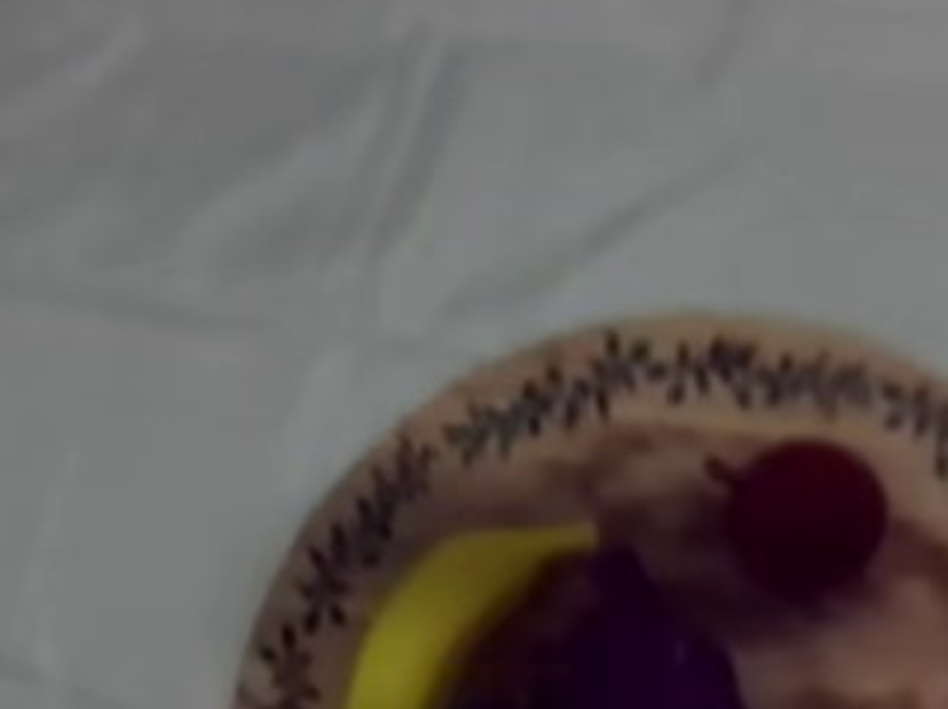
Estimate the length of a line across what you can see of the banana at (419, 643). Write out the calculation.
Real size ≈ 3.2 cm
Opposite edges: (378, 611), (460, 675)
Apparent size = √((460 - 378)² + (675 - 611)²) = 104 px
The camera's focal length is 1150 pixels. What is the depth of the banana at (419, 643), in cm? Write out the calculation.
Depth = focal length · real size / apparent size = 1150 · 3.2 / 104 = 35.4 cm
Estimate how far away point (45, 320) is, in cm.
44.7
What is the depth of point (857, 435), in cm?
36.7
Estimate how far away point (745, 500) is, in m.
0.340
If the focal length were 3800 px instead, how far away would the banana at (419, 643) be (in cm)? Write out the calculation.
Depth = focal length · real size / apparent size = 3800 · 3.2 / 104 = 116.9 cm
